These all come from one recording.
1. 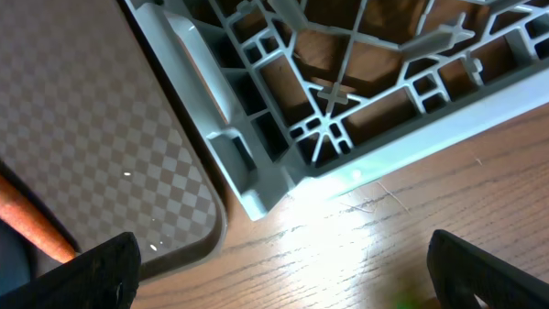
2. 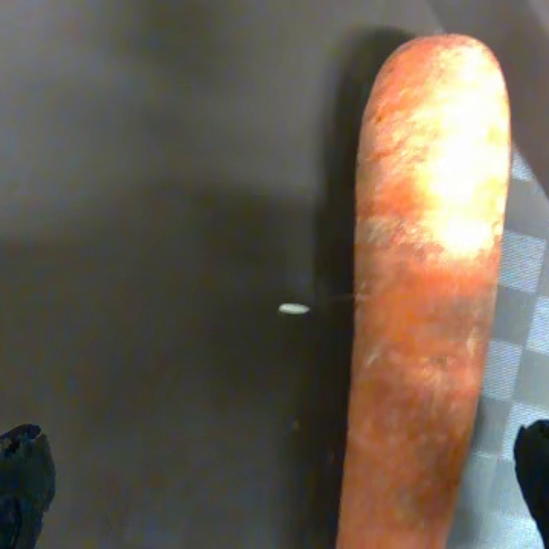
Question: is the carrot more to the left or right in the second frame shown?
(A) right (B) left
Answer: (A)

